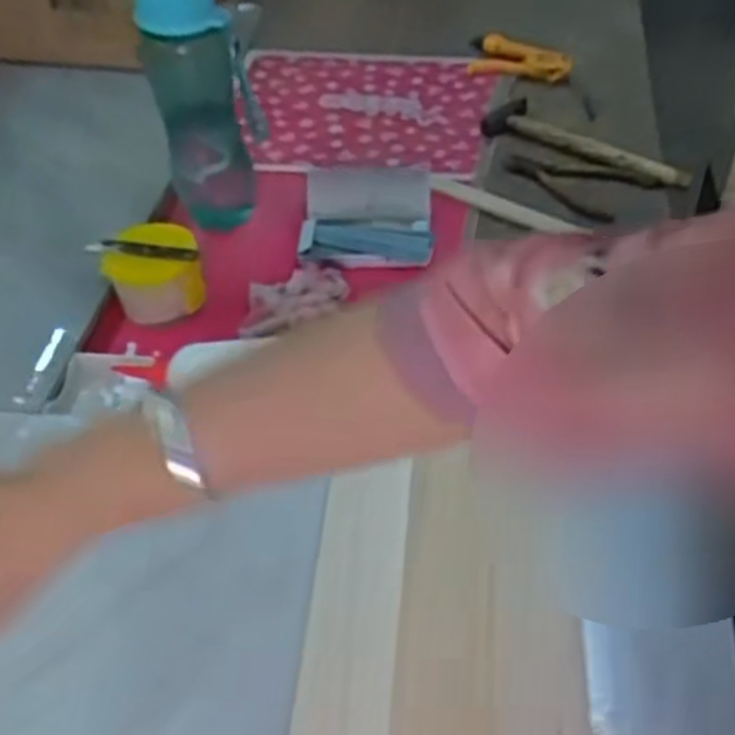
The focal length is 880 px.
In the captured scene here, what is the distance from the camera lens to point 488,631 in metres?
0.546

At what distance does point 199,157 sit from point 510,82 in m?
0.411

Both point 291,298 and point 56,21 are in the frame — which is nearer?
point 291,298

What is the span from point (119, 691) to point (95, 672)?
0.77 inches

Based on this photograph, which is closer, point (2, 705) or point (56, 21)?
point (2, 705)

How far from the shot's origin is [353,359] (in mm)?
386

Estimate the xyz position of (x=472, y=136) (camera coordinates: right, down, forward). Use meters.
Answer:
(0.121, -0.264, 1.016)

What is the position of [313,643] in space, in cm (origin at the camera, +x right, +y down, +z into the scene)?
(-3.3, 16.8, 52.9)

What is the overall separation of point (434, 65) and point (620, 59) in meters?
0.256

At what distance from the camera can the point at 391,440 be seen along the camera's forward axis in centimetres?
40.3

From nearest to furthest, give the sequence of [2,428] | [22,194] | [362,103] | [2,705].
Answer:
[2,705] → [2,428] → [22,194] → [362,103]

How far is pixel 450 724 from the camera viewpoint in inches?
20.86

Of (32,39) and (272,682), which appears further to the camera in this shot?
(32,39)

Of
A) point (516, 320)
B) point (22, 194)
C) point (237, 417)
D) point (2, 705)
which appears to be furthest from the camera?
point (22, 194)

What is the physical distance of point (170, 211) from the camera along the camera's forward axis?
0.921 metres

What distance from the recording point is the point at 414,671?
537 millimetres

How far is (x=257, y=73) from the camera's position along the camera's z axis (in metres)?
1.170

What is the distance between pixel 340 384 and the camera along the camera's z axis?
389 millimetres

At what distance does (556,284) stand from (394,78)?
0.833 meters

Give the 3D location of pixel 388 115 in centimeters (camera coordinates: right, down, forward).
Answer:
(2.7, -30.0, 107.0)

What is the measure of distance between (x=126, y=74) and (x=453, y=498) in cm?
84.9

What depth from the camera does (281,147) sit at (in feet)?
3.328

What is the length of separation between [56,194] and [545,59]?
23.69 inches
